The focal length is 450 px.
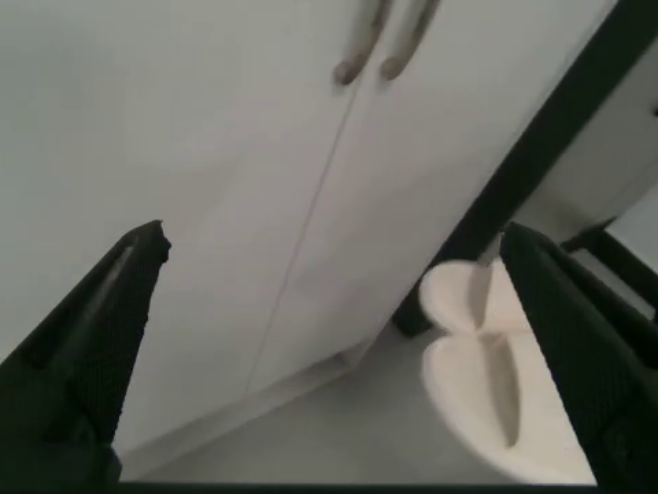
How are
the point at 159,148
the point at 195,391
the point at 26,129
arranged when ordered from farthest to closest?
the point at 195,391 > the point at 159,148 > the point at 26,129

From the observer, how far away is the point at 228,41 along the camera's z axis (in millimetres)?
168

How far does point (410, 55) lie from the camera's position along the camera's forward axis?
242 mm

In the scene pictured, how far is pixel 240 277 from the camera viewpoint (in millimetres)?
263

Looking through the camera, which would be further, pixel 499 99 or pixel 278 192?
pixel 499 99

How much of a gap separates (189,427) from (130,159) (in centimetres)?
24.9

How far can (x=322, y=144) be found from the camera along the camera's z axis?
0.787ft

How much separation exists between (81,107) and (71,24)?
0.086ft

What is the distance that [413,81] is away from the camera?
25.8cm

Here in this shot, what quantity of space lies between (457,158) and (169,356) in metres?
0.253

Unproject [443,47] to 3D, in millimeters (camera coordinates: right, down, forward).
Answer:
(64, -114, 259)

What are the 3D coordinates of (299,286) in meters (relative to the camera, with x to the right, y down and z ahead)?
(-0.022, 0.028, 0.315)

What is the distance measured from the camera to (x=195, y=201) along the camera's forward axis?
0.204m

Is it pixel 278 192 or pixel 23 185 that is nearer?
pixel 23 185

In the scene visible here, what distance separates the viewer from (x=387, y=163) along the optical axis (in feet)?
0.963

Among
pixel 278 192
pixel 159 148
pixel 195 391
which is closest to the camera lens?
pixel 159 148

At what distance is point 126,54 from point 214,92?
0.038 meters

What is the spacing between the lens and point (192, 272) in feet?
0.759

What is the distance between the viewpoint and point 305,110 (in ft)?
0.707

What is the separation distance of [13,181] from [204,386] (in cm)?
21.4

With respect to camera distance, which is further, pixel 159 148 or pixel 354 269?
pixel 354 269

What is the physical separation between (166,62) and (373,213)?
0.191 meters

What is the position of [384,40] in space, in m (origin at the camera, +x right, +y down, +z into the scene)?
(0.027, -0.103, 0.225)
